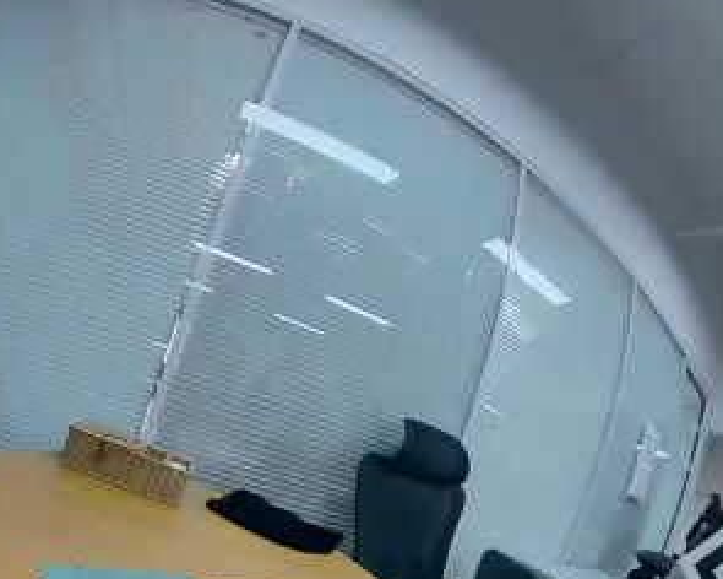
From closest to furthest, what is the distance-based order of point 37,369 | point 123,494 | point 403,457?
point 123,494
point 37,369
point 403,457

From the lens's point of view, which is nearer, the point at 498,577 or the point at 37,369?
the point at 37,369

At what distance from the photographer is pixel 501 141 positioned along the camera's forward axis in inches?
67.27

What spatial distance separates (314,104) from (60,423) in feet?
4.217

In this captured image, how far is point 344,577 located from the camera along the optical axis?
62.7cm

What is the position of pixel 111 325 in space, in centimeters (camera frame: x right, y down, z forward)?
(-64.8, 6.1, 83.8)

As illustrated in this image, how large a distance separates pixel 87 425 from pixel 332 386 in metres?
0.726

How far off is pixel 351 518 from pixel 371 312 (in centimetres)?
68.0

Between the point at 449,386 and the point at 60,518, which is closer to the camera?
the point at 60,518

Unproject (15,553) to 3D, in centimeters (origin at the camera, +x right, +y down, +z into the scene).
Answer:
(-38.4, 29.2, 22.3)

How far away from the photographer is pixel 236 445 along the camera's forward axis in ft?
3.127

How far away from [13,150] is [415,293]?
1.328 m

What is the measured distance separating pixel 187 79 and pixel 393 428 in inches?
51.08

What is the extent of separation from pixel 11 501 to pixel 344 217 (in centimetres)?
116.4

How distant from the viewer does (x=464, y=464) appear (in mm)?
1208

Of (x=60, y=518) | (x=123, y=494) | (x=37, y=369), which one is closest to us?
(x=60, y=518)

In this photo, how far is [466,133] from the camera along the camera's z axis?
1.629m

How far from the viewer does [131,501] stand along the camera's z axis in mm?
530

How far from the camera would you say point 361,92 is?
139.7cm

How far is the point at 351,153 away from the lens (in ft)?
4.311

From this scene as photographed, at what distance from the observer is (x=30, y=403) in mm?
675

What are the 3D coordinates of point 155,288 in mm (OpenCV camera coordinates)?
(-543, -29, 920)

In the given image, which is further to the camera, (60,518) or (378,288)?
(378,288)
